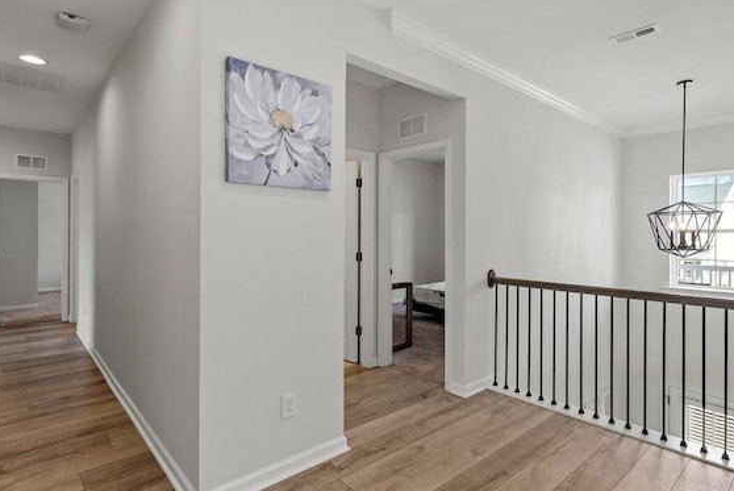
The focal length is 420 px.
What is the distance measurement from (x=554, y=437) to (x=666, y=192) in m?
4.33

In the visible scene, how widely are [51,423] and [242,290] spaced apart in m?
1.95

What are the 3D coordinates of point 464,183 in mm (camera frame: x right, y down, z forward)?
(788, -496, 3358)

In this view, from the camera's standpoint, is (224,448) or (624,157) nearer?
(224,448)

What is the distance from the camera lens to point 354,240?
4.18 metres

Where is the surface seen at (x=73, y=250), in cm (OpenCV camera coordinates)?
(-415, 7, 603)

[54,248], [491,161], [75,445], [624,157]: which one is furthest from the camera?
[54,248]

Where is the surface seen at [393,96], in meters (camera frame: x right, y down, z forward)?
(0.26, -1.40, 3.95)

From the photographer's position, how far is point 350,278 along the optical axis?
13.8 feet

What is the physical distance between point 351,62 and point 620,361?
216 inches

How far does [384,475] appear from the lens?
2223 millimetres

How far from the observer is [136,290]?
2845 mm

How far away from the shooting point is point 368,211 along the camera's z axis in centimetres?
408

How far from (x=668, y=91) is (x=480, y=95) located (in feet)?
7.26

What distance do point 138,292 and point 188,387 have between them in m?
1.06

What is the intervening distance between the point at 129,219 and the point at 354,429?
212cm

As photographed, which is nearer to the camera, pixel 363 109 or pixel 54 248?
pixel 363 109

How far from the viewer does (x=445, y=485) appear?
2149 mm

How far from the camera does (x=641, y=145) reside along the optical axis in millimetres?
5628

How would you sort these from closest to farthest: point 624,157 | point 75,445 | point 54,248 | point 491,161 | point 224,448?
point 224,448 → point 75,445 → point 491,161 → point 624,157 → point 54,248

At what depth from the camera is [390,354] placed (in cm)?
420

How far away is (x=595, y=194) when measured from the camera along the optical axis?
5134mm

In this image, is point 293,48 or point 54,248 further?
point 54,248
